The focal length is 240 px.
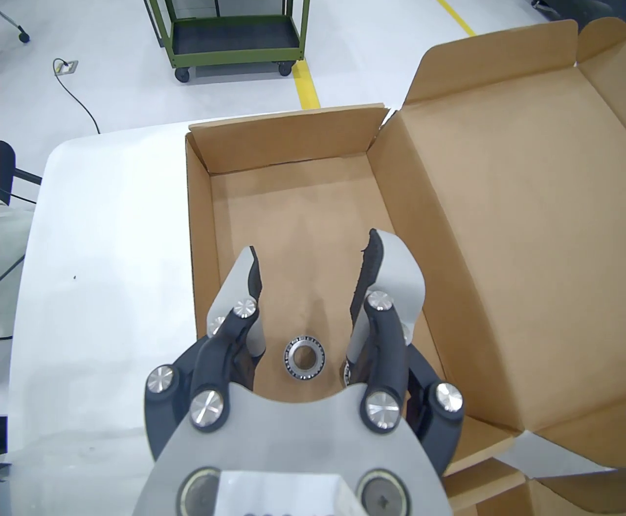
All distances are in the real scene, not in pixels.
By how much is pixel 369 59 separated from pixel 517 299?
152.0cm

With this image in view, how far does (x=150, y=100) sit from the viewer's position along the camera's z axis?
1.069 metres

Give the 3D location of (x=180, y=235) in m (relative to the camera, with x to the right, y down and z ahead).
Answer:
(-0.138, -0.011, 0.256)

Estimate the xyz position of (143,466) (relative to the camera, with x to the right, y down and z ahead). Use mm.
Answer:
(-139, 191, 182)

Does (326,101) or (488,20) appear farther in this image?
(488,20)

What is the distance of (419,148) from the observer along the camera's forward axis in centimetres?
21.7

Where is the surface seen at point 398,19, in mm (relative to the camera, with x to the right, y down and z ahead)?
(598, -1446, 1385)

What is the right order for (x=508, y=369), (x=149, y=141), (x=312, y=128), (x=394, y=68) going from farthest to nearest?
(x=394, y=68) > (x=149, y=141) > (x=312, y=128) > (x=508, y=369)

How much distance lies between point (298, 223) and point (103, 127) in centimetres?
127.7

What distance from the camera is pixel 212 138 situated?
0.230 m

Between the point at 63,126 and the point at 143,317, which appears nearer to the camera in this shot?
the point at 143,317

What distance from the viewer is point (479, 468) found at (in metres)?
0.153

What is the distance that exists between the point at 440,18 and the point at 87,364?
233.5 centimetres

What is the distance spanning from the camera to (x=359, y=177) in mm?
282

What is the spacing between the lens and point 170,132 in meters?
0.301

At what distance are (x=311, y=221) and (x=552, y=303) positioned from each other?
0.219 metres

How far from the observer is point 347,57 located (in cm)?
122.8

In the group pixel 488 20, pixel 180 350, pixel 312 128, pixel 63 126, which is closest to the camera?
pixel 180 350

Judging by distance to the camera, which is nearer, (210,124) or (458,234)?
(458,234)

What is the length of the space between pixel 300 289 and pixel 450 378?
16.6cm

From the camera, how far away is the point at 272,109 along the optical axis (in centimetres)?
108.1

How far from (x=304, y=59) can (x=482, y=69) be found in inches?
51.76

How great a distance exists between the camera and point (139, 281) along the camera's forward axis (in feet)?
0.781
